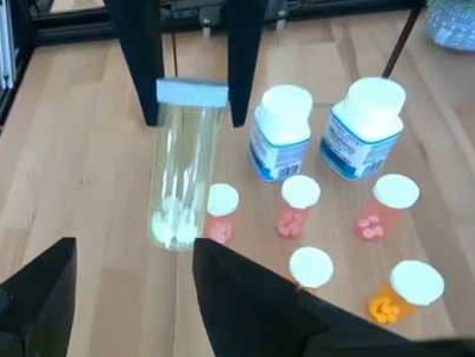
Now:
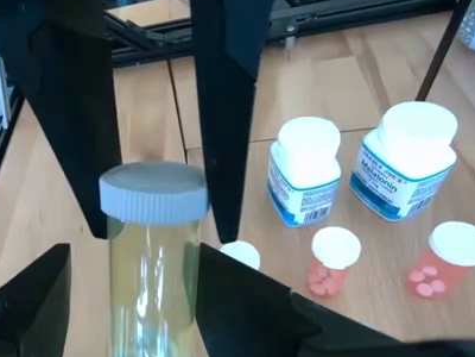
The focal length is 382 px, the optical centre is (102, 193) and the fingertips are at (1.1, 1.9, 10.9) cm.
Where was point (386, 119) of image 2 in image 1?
[351, 90]
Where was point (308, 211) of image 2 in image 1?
[281, 167]
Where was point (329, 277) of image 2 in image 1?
[294, 221]
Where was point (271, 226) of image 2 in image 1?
[250, 180]
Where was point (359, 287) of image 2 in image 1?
[316, 228]
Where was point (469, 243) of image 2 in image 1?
[404, 190]
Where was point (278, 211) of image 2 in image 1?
[257, 167]
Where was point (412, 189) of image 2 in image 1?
[367, 151]
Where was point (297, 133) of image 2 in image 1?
[278, 97]
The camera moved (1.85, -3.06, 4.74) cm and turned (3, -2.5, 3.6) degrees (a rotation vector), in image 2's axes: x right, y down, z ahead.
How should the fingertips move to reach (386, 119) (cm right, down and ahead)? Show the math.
Match in image 1: (351, 90)
Lens distortion: small
Without the rotation = (351, 90) rotated by (-3, 2.5, -3.6) degrees = (365, 92)
Shift in y = 92 - 119 = -27 px
Pixels from centre = 92 - 193 = -101 px
Depth = (focal length * move down - pixels from centre * move ahead) / shift = (382 * (-3.06) - (-101) * 4.74) / (-27) = (-1168.92 - (-478.74)) / (-27) = -690.18 / (-27) = 25.6 cm
Right of the camera: about 19.4 cm
Down from the camera: about -5.0 cm
Offset = (right, down, depth) - fingertips = (19.4, -5.0, 25.6) - (1.1, 1.9, 10.9) = (18.3, -6.9, 14.7) cm
Between the fingers? no
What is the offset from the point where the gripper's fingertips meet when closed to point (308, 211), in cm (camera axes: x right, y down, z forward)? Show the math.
Match in image 1: (281, 167)
Lens distortion: small
Without the rotation = (281, 167) rotated by (-3, 2.5, -3.6) degrees = (300, 175)
Shift in y = 175 - 211 = -36 px
Pixels from centre = 175 - 193 = -18 px
Depth = (focal length * move down - pixels from centre * move ahead) / shift = (382 * (-3.06) - (-18) * 4.74) / (-36) = (-1168.92 - (-85.32)) / (-36) = -1083.6 / (-36) = 30.1 cm
Right of the camera = (x - centre x) * depth / focal length = (308 - 102) * 30.1 / 382 = 16.2 cm
Down from the camera = (y - centre y) * depth / focal length = (211 - 193) * 30.1 / 382 = 1.4 cm
Offset = (right, down, depth) - fingertips = (16.2, 1.4, 30.1) - (1.1, 1.9, 10.9) = (15.1, -0.5, 19.2) cm
Between the fingers? no
